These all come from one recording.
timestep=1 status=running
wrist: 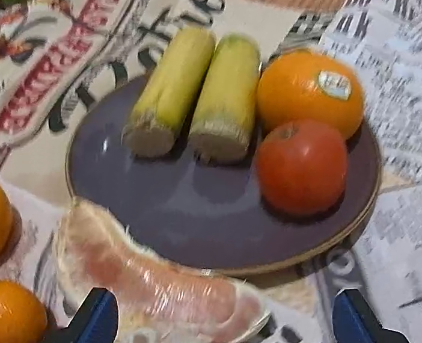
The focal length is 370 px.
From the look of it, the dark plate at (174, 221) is 7.9 in from the camera.
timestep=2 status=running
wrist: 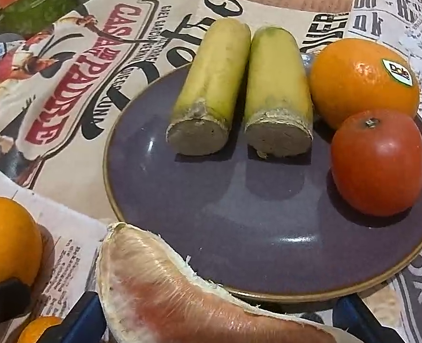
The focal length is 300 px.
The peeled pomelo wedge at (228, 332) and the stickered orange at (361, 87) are 5.0 in apart.
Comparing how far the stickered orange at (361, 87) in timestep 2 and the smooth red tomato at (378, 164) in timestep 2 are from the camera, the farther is the stickered orange.
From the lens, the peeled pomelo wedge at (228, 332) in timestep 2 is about 3.2 in away.
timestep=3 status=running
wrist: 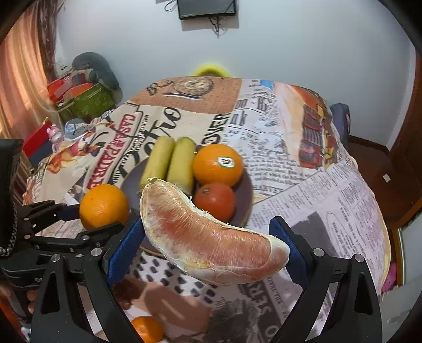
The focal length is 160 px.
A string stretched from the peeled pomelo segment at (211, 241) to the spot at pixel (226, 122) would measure 11.7 in.
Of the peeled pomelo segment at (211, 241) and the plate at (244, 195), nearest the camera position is the peeled pomelo segment.
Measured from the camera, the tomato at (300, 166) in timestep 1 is 6.8 in away.
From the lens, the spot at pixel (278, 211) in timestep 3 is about 7.9 in away.
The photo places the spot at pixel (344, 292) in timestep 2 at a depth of 3.8 in.
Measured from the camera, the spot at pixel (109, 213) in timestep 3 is 5.5 in away.
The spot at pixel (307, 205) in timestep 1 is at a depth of 7.0 in.
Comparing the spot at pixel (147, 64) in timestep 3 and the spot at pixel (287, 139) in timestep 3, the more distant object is the spot at pixel (147, 64) in timestep 3.
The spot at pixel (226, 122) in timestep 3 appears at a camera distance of 13.4 in.
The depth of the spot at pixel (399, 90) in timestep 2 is 5.0 in.
